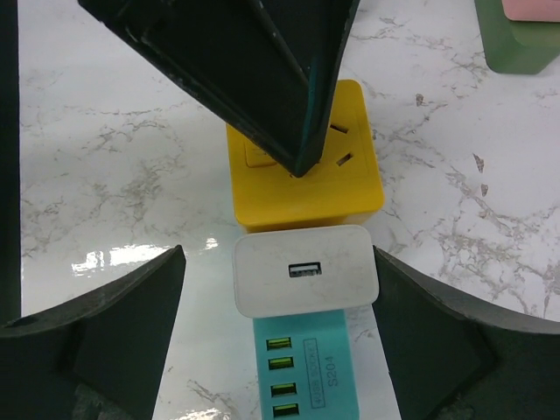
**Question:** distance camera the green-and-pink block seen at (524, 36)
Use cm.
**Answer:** It's 23.9 cm away.

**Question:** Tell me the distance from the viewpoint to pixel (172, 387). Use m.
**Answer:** Pixel (172, 387) sits about 0.193 m away.

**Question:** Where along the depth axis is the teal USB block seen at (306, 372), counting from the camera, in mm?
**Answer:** About 171 mm.

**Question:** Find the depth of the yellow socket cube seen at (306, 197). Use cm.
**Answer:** Depth: 13.2 cm.

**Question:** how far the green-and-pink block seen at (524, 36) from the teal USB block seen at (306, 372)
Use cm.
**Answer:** That's roughly 26.8 cm.

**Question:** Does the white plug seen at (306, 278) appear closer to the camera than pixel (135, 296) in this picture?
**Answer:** No.

